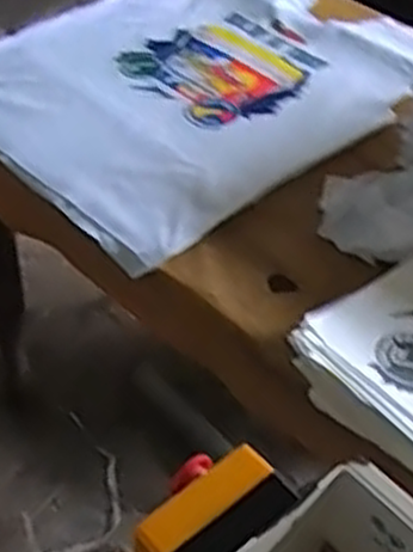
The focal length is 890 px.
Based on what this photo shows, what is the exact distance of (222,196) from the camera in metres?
1.13

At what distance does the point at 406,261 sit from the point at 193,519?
0.48 meters

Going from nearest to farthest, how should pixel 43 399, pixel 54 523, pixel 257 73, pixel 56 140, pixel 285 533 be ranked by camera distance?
pixel 285 533
pixel 56 140
pixel 257 73
pixel 54 523
pixel 43 399

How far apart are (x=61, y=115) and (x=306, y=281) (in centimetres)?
46.2

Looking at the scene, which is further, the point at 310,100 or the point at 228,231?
the point at 310,100

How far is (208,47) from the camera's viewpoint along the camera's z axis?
141.7 centimetres

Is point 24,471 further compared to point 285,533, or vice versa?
point 24,471

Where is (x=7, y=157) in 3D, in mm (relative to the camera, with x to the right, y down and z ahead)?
(-271, -162, 1199)

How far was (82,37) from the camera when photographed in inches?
53.80

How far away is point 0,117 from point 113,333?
694 mm

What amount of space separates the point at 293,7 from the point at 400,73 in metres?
0.23

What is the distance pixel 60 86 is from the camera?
1.31 metres

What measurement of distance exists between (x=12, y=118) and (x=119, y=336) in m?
0.69

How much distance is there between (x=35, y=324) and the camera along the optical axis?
1.88m

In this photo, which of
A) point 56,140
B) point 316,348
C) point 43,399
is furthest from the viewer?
point 43,399

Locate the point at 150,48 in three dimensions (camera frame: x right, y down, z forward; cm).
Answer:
(-8.9, -36.5, 140.0)

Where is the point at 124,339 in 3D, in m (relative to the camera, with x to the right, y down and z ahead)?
(-0.167, 0.127, 1.837)

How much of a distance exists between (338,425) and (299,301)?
159mm

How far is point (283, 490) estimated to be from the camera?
2.212ft

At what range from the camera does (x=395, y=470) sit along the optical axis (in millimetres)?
861

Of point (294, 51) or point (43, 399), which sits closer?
point (294, 51)

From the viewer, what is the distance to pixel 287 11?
4.783 feet

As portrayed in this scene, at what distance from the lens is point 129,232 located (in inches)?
42.32
